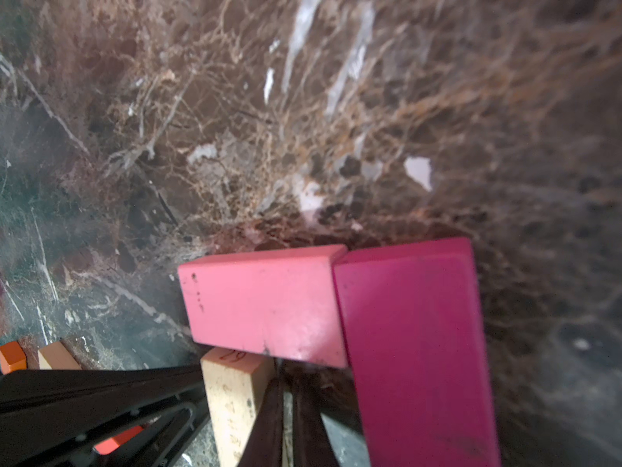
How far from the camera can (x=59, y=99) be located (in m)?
0.13

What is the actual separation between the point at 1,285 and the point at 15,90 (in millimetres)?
227

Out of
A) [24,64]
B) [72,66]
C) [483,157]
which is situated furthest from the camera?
[24,64]

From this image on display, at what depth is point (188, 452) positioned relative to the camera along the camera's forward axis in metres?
0.14

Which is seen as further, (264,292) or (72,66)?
(72,66)

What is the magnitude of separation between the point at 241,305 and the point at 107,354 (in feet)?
0.51

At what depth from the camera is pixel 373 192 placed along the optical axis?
0.07m

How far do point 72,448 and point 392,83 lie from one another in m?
0.14

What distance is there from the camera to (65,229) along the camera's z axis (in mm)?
159

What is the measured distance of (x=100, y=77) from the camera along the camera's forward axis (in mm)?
115

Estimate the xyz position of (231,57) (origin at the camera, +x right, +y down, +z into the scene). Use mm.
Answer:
(-26, -53, 84)

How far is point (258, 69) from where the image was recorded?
8.0 cm

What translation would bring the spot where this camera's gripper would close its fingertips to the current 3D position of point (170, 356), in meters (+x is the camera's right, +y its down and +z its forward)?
(-0.066, 0.008, 0.037)

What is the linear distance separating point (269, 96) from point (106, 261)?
0.14m

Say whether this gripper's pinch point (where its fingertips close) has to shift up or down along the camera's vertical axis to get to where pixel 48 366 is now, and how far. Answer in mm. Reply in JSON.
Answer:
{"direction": "down", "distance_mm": 45}

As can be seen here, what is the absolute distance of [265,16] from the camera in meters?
0.08

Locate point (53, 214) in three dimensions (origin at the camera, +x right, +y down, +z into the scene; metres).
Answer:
(-0.178, -0.012, 0.164)

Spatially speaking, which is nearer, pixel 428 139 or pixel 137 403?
pixel 428 139

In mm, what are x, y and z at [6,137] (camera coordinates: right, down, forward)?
(-229, -67, 176)

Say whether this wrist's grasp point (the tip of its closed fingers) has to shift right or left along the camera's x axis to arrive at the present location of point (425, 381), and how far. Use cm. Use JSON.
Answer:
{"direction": "right", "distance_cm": 3.4}

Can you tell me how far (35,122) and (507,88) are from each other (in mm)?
238

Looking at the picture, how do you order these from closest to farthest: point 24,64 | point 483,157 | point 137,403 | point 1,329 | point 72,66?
1. point 483,157
2. point 137,403
3. point 72,66
4. point 24,64
5. point 1,329

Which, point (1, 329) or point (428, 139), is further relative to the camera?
point (1, 329)

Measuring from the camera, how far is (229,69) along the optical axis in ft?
0.28

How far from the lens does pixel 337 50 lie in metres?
0.07

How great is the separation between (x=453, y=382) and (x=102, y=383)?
11.7cm

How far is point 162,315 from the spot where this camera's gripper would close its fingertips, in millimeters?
77
